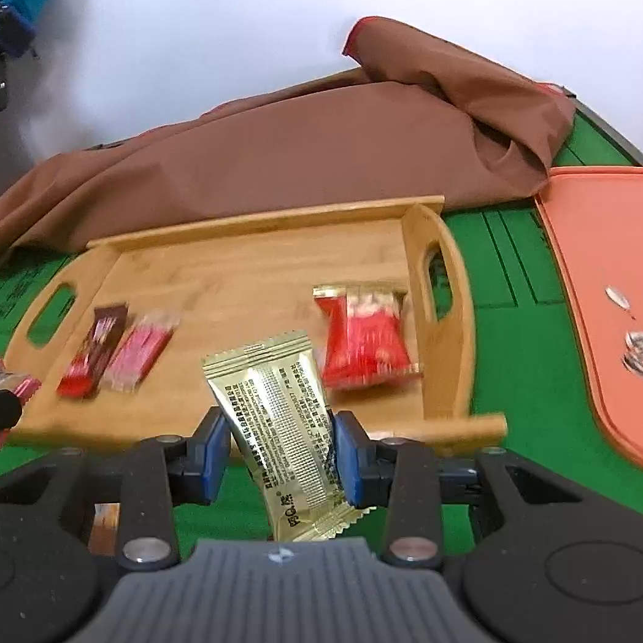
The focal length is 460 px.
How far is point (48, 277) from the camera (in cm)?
50.8
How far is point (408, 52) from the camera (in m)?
0.524
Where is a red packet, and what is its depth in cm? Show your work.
Pixel: (365, 335)
Opposite edges: (326, 339), (403, 331)
Apparent size = √((403 − 326)² + (339 − 331)²) = 77 px
True size ≈ 4.6 cm
Distance from the camera = focal length × true size ÷ apparent size = 460 × 4.6 ÷ 77 = 27.5 cm
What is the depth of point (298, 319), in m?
0.336
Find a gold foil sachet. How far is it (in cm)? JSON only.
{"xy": [282, 421], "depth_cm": 13.8}
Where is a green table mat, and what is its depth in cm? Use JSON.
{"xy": [548, 434], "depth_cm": 22.8}
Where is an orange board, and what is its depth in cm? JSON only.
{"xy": [588, 286], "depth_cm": 29.9}
